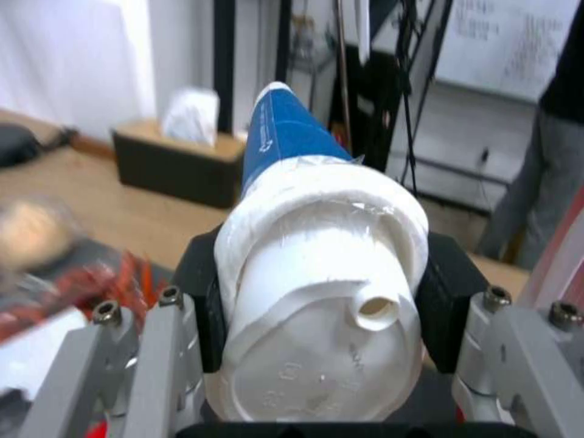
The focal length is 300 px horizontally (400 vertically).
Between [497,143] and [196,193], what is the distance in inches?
99.76

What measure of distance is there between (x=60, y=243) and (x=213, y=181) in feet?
0.744

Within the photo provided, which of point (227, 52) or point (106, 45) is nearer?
point (106, 45)

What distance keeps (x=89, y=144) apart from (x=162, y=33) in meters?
0.241

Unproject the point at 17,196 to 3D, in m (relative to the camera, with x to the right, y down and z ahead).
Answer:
(-0.460, -0.027, 0.489)

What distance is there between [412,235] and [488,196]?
9.372 ft

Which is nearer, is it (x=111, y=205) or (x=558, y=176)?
(x=111, y=205)

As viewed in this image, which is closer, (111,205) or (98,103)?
(111,205)

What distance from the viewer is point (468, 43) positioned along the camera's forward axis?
196.0 centimetres

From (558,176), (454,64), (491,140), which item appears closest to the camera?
(558,176)

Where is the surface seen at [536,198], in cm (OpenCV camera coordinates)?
(115.0, -7.1, 138.1)

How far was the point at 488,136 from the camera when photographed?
229.6 cm

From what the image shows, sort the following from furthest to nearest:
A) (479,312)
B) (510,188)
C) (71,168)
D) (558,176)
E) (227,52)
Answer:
(510,188) → (558,176) → (227,52) → (71,168) → (479,312)

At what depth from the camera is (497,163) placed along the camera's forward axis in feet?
7.722

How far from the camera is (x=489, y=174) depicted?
7.855ft

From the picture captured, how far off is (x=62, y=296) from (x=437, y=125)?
255.5 centimetres

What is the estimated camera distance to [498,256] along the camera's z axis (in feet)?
5.408

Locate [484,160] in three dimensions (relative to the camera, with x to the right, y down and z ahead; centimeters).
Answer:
(154.3, -35.0, 236.4)

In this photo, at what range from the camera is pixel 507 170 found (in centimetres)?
235.0

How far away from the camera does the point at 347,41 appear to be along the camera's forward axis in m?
2.334

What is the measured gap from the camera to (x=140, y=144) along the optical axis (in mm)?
518

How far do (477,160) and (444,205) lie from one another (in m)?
0.361

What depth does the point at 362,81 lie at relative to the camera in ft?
7.510
